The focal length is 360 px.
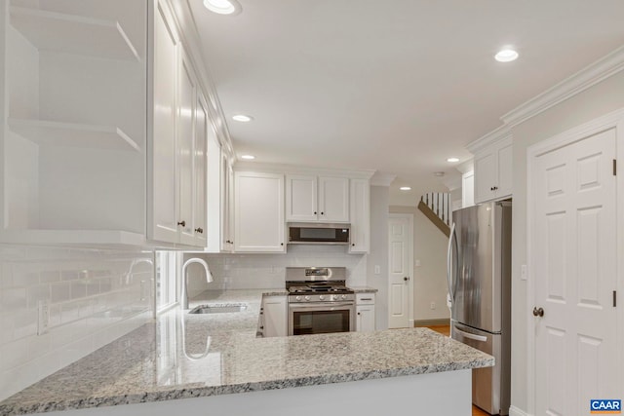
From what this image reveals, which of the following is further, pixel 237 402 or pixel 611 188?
pixel 611 188

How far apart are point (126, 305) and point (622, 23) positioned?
2628 millimetres

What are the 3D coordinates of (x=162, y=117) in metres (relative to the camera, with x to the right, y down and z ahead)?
(-0.52, -0.31, 1.25)

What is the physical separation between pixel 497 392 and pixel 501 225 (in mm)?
1335

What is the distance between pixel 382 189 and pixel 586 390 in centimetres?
337

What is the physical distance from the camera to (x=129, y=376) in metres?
1.08

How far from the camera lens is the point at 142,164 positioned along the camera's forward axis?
1.09m

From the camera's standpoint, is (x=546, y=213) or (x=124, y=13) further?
(x=546, y=213)

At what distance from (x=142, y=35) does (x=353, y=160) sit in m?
3.22

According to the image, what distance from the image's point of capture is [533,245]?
2551mm

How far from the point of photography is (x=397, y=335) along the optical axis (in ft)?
4.85

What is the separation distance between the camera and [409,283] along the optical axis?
267 inches

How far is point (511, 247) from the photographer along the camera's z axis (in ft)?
9.45

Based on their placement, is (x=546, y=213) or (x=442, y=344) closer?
(x=442, y=344)

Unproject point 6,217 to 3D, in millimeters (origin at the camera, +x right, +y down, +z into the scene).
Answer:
(-672, 21, 796)

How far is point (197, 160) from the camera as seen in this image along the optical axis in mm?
1944

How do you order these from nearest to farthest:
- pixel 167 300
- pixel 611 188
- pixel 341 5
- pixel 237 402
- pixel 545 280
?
pixel 237 402, pixel 341 5, pixel 611 188, pixel 545 280, pixel 167 300

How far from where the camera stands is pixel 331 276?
480 centimetres

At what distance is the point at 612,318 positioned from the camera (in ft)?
6.38

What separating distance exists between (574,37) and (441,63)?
61 cm

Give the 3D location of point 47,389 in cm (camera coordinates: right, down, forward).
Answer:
(-71, 49, 98)

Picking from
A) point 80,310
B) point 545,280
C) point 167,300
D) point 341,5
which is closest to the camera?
point 80,310

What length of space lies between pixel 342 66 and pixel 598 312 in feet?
6.54
